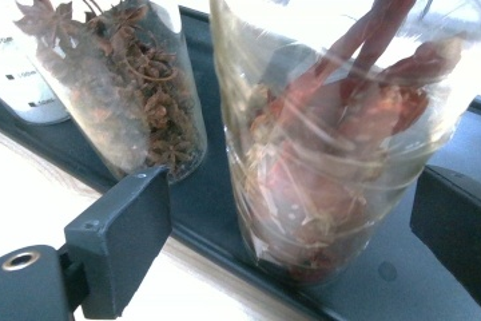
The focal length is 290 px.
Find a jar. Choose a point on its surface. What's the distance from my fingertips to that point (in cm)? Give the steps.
Where the fingertips would meet: at (289, 177), depth ≈ 11.2 cm
Jar: at (104, 46), depth ≈ 12.7 cm
Ahead = object depth − fingertip depth = 12.7 − 11.2 = 1.5 cm
Right of the fingertips ≈ -8.0 cm
Down from the fingertips ≈ -5.7 cm
Total distance = √(ahead² + right² + down²) = √(1.5² + (-8.0)² + (-5.7)²) = 9.9 cm
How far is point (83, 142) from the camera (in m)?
0.198
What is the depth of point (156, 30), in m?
0.135
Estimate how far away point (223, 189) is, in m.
0.176
